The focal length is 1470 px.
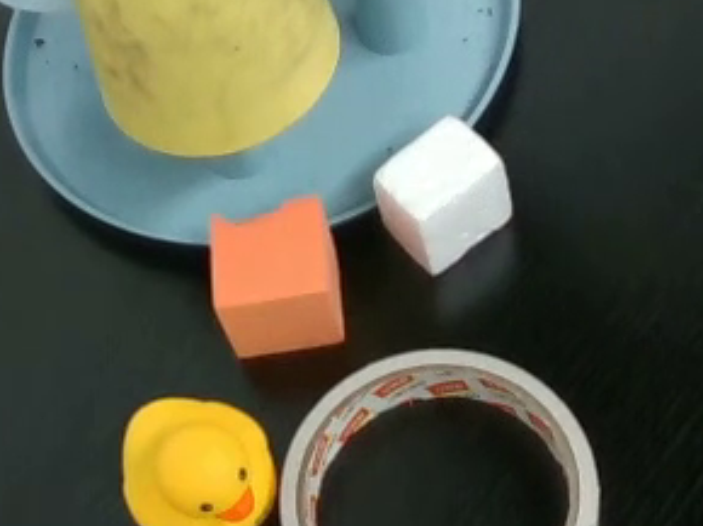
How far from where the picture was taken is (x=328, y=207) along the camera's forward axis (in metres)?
0.524

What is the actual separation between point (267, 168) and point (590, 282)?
12.4cm

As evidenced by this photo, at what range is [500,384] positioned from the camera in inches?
18.22

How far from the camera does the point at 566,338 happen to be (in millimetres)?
479

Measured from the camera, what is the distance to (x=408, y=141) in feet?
1.764

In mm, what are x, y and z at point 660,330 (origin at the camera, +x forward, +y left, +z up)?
(476, -97, -22)

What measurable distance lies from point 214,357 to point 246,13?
11.5 centimetres

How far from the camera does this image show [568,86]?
1.769ft

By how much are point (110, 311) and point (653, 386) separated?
0.602 feet

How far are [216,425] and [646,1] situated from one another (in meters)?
0.232

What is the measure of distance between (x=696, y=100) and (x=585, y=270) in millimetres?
78

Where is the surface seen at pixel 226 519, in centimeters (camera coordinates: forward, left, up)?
(43.7, 3.7, -7.7)

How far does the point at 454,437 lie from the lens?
0.464 m

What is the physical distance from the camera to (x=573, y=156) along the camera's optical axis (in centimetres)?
52.0

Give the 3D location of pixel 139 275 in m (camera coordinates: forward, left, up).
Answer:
(0.516, 0.074, -0.004)

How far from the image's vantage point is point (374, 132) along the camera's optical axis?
542 mm

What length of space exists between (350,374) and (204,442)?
57 mm

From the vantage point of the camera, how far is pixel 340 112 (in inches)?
21.64
